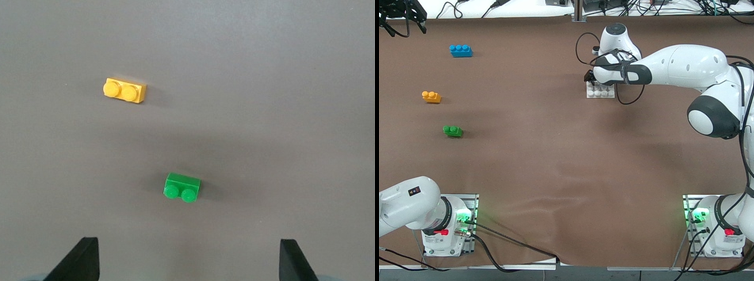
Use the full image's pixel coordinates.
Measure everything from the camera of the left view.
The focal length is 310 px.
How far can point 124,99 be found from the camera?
0.540 metres

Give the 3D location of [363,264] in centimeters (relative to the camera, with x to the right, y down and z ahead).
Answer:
(36.7, 26.0, 61.9)

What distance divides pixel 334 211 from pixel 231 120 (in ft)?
0.906

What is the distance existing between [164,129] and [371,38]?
0.408 metres

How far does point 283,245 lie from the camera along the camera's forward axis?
0.457ft

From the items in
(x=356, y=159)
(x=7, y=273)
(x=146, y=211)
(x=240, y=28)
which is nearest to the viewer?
(x=240, y=28)

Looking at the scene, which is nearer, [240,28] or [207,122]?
[240,28]

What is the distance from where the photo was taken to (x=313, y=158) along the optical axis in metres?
0.574

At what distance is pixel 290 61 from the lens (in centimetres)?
53.5

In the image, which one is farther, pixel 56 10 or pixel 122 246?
pixel 122 246

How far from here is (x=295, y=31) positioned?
0.521m

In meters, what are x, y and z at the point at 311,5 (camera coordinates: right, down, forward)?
(0.215, -0.235, 0.508)

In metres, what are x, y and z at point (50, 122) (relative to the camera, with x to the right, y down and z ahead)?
(-0.262, -0.035, 0.606)

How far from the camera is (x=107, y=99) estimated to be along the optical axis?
1.918ft

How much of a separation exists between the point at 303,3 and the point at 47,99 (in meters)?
0.497

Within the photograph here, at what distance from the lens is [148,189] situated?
24.48 inches

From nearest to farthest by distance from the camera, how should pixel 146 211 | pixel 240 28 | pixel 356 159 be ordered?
pixel 240 28, pixel 356 159, pixel 146 211

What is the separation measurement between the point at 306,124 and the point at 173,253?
37.8cm

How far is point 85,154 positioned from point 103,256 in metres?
0.226

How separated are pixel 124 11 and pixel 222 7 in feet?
0.565

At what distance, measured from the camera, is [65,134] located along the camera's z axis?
2.000ft

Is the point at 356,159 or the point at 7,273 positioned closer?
the point at 356,159

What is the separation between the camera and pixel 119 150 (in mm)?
607
